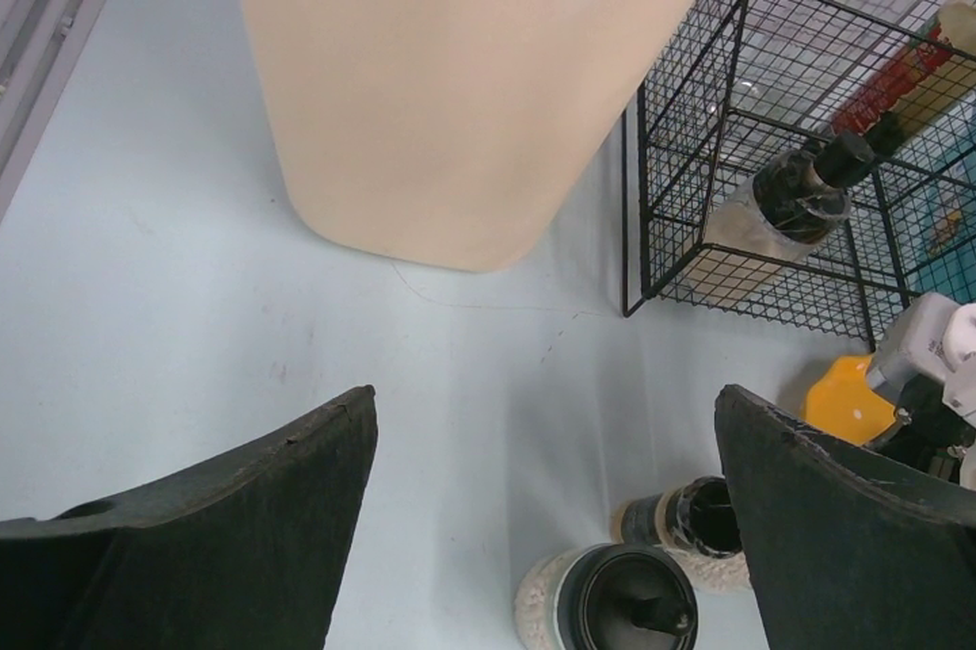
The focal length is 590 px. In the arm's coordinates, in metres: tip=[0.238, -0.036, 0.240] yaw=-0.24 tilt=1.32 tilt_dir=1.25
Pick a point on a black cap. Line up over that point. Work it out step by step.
Black cap: pixel (843, 163)
Going straight down, the gripper lands at: (438, 514)
Gap right in the image ≈ 0.198 m
Gap up in the image ≈ 0.179 m
Image right, in the arm's axes = (cos(yaw), sin(yaw)) = (cos(-0.24), sin(-0.24)) = (0.971, -0.238)
Image up, in the arm's axes = (-sin(yaw), cos(yaw)) = (0.238, 0.971)
Move = gap right * image right + gap up * image up = 0.198 * (0.971, -0.238) + 0.179 * (0.238, 0.971) = (0.235, 0.127) m
Goal = tip + move = (0.238, -0.036) + (0.235, 0.127) = (0.473, 0.091) m
Length of the move = sqrt(0.235^2 + 0.127^2) = 0.267 m
Lined up before the move (within 0.02 m)? 0.267 >= 0.02, so no
